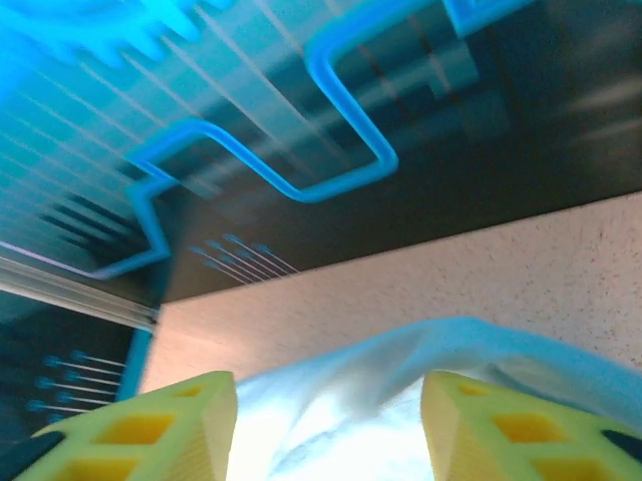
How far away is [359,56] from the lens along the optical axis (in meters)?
0.27

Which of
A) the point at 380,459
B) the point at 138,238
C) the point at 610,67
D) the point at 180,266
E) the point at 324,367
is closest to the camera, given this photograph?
the point at 610,67

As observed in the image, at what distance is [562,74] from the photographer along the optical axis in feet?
0.89

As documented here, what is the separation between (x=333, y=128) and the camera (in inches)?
13.15

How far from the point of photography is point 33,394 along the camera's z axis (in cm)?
66.2

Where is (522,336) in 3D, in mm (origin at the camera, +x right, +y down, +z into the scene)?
(193, 89, 378)

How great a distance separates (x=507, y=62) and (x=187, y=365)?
627mm

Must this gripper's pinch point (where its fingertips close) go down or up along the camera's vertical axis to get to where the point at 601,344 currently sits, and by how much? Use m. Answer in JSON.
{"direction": "down", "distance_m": 0.052}

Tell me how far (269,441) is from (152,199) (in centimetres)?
33.3

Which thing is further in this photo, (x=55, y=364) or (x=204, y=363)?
(x=55, y=364)

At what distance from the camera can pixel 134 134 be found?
0.36m

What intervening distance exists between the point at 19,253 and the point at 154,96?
48.6cm

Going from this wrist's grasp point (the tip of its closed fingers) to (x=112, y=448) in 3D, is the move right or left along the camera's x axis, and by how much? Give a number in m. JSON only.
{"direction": "left", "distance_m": 0.034}

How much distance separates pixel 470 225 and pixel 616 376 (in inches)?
7.67

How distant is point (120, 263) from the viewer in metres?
0.63

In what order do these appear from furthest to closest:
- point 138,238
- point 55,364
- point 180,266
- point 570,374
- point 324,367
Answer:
point 55,364 → point 180,266 → point 138,238 → point 324,367 → point 570,374

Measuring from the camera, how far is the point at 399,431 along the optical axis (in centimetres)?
40.0

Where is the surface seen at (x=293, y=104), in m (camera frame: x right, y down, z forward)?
(-0.023, -0.112, 0.315)

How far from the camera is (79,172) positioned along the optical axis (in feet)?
1.38

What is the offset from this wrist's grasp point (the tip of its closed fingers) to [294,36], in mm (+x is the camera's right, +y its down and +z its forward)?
(-20, -175, 170)

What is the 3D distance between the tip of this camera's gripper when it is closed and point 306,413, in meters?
0.43

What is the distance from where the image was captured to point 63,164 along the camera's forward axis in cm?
41.1

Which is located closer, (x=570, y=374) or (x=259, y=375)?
(x=570, y=374)

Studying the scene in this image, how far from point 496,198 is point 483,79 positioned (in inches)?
6.04

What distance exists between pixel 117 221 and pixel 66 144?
14.6 centimetres

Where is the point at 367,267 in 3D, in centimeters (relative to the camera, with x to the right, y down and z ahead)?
(6.0, 3.0, 52.5)
